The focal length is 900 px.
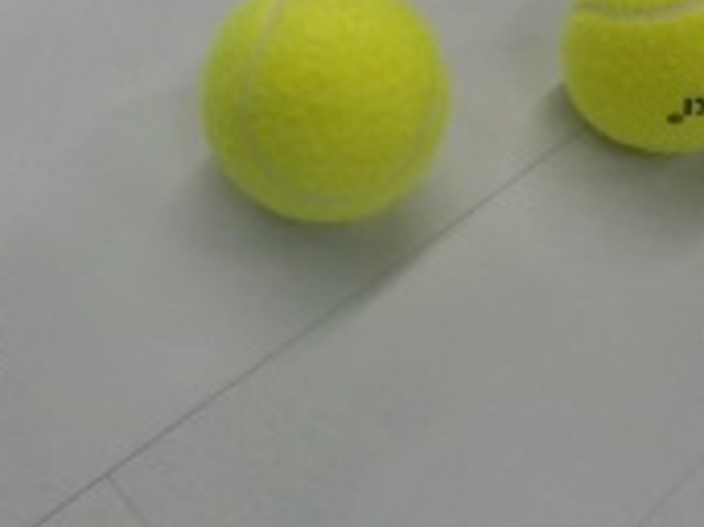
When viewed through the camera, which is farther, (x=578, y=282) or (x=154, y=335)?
(x=578, y=282)

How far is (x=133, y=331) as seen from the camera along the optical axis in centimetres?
22.9

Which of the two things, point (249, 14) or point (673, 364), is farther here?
point (673, 364)

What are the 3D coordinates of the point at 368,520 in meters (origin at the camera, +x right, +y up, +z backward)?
(0.004, -0.060, -0.209)

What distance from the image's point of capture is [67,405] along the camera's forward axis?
21.4 cm

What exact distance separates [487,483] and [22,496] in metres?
0.110

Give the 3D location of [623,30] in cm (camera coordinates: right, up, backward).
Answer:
(7.5, 6.5, -25.6)

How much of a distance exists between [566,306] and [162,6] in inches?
6.61

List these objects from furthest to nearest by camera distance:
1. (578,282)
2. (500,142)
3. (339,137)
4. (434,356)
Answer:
(500,142)
(578,282)
(434,356)
(339,137)

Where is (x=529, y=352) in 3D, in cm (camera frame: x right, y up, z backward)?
(4.7, -2.4, -24.3)

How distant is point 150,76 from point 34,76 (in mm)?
36

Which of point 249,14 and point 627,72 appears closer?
point 249,14

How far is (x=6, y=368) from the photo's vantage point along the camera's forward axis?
0.715 feet

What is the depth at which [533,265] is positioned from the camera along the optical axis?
0.261 meters

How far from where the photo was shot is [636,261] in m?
0.267

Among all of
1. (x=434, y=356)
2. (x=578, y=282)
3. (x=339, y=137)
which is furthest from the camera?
(x=578, y=282)

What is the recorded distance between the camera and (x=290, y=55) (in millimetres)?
214

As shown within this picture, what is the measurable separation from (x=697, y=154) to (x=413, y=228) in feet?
0.339

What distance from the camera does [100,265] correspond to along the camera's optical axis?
0.240 metres

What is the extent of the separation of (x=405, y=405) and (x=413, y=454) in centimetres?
1.3

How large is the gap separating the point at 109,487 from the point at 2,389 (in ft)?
0.125

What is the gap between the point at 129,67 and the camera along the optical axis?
286mm

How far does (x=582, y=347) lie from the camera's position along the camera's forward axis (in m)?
0.247
